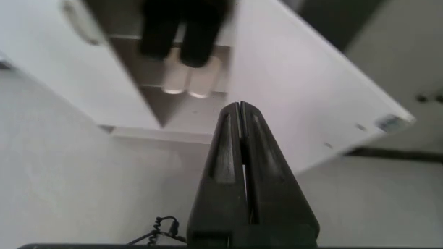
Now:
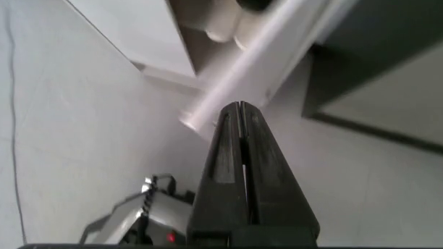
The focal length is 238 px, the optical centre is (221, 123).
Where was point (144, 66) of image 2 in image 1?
[113, 128]
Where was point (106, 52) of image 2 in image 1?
[75, 122]
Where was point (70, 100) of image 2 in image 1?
[41, 174]
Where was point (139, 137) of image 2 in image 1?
[115, 198]
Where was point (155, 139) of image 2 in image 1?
[132, 196]
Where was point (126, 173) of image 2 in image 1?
[105, 237]
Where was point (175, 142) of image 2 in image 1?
[152, 195]
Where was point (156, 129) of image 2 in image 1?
[132, 186]
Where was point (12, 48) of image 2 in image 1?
out of view
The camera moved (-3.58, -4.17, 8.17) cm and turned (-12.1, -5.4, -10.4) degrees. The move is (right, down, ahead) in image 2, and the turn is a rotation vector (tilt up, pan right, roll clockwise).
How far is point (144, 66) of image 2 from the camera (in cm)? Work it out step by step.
In image 1: (113, 128)
Lens distortion: small
Without the rotation = (113, 128) rotated by (12.1, 5.4, 10.4) degrees = (142, 61)
Disparity in y = 61 − 66 = -5 px, too small to triangulate
Depth by eye ≈ 101.5 cm
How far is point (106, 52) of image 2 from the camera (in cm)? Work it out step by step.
In image 1: (75, 122)
Lens distortion: small
Without the rotation = (75, 122) rotated by (12.1, 5.4, 10.4) degrees = (107, 48)
Disparity in y = 48 − 52 = -4 px, too small to triangulate
Depth by eye ≈ 105.3 cm
